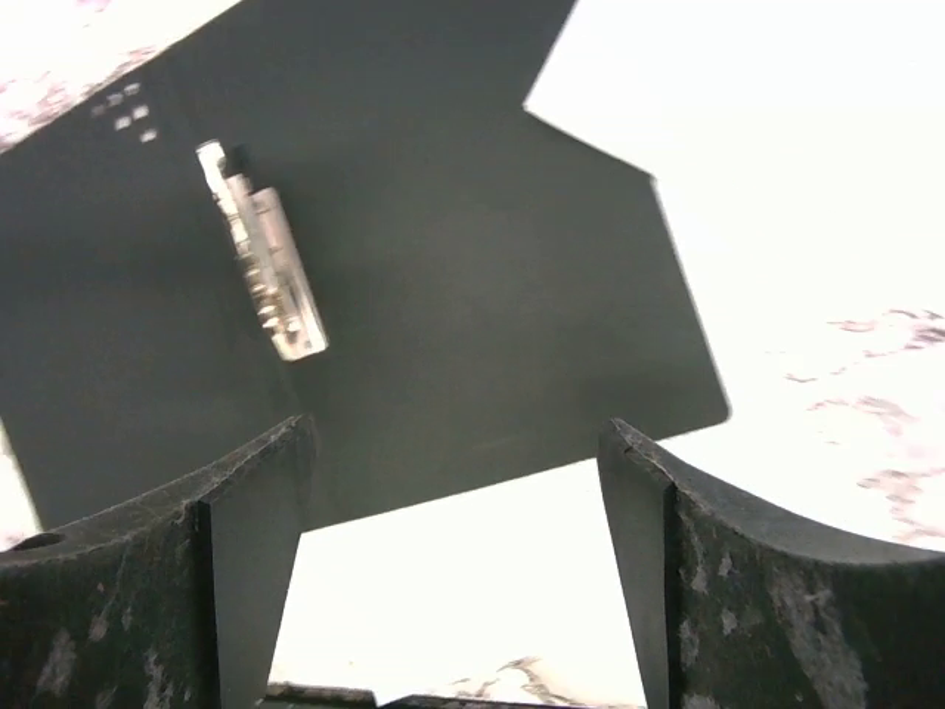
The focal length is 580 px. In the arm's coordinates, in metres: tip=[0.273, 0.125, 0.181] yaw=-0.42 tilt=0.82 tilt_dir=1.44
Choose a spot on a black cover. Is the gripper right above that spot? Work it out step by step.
Black cover: at (499, 288)
Going straight down, the gripper lands at: (560, 366)
Offset right in the picture ≈ -0.033 m
Offset up in the picture ≈ 0.041 m
Picture right, in the arm's axes = (cos(yaw), sin(yaw)) = (cos(-0.42), sin(-0.42)) = (0.913, -0.408)
Picture up, in the arm's axes = (-sin(yaw), cos(yaw)) = (0.408, 0.913)
Move = offset right · picture right + offset up · picture up = -0.033 · (0.913, -0.408) + 0.041 · (0.408, 0.913) = (-0.013, 0.051) m
New position = tip + move = (0.273, 0.125) + (-0.013, 0.051) = (0.260, 0.176) m
Distance to move = √((-0.013)² + 0.051²) = 0.053 m
Lined up (within 0.02 m)? 0.053 ≥ 0.02, so no
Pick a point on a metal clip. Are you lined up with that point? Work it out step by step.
Metal clip: at (267, 254)
Going straight down, the gripper lands at: (560, 366)
Offset right in the picture ≈ -0.172 m
Offset up in the picture ≈ 0.064 m
Picture right, in the arm's axes = (cos(yaw), sin(yaw)) = (cos(-0.42), sin(-0.42)) = (0.913, -0.408)
Picture up, in the arm's axes = (-sin(yaw), cos(yaw)) = (0.408, 0.913)
Move = offset right · picture right + offset up · picture up = -0.172 · (0.913, -0.408) + 0.064 · (0.408, 0.913) = (-0.131, 0.129) m
New position = tip + move = (0.273, 0.125) + (-0.131, 0.129) = (0.142, 0.254) m
Distance to move = √((-0.131)² + 0.129²) = 0.184 m
Lined up (within 0.02 m)? 0.184 ≥ 0.02, so no
